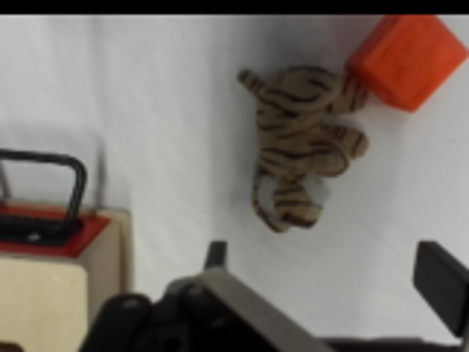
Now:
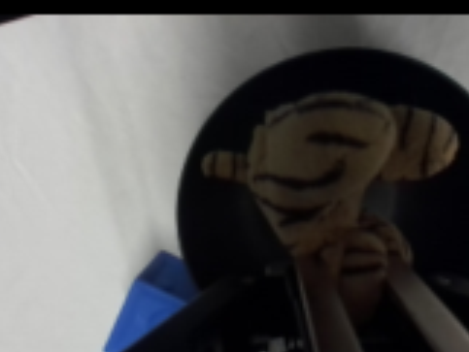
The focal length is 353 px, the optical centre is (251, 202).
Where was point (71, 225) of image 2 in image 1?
out of view
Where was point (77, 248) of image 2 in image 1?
out of view
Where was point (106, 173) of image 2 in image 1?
out of view
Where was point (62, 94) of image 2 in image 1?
out of view
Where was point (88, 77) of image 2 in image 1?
out of view
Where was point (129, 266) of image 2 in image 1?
out of view
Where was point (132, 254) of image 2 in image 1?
out of view
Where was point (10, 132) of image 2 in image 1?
out of view
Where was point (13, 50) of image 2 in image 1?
out of view
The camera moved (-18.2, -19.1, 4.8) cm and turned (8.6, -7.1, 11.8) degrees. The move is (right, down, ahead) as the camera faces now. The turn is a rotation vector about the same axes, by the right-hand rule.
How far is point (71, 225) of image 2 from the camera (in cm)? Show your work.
Same point in image 1: out of view, so can't triangulate
Depth by eye ≈ 26.0 cm
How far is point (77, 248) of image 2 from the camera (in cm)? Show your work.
Same point in image 1: out of view, so can't triangulate
Depth by eye ≈ 26.3 cm
